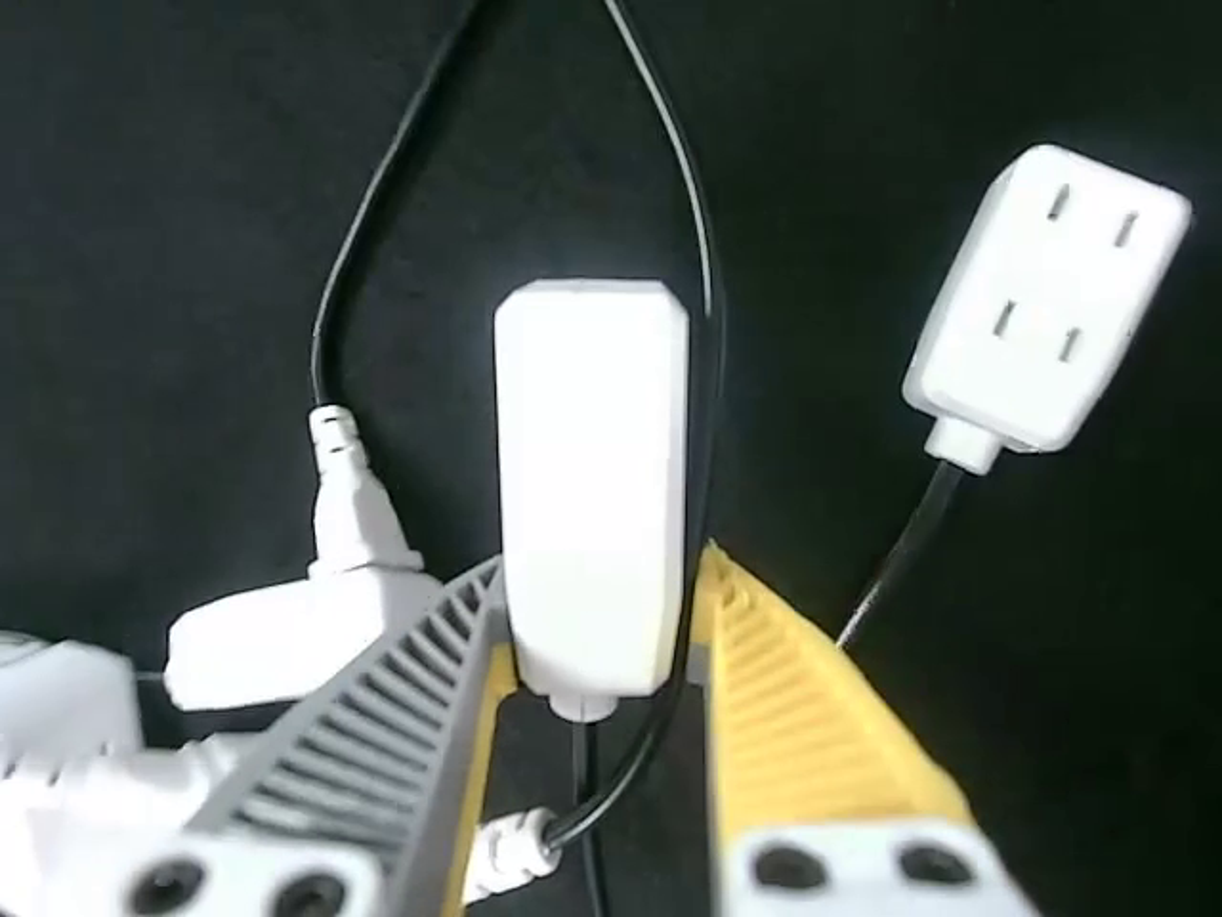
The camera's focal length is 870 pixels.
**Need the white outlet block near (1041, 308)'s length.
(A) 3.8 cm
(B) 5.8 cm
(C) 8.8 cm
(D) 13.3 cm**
B

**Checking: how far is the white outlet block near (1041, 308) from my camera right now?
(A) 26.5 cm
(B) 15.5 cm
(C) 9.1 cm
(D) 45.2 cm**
B

